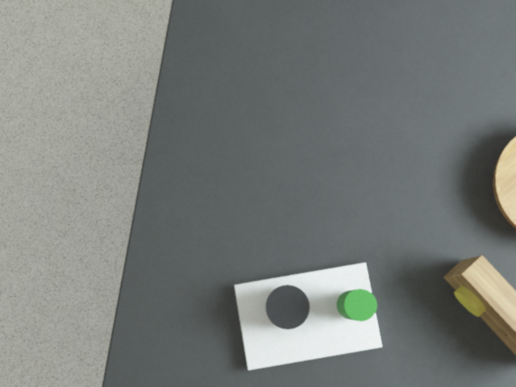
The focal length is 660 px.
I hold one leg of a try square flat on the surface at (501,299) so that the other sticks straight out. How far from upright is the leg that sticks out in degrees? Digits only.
0
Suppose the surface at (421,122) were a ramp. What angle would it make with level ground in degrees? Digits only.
0
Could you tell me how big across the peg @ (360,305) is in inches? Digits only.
1
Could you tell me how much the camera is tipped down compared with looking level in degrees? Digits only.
81
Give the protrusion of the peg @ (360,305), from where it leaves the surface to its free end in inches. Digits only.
2
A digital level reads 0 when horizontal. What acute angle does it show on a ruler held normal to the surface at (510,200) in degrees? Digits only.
90
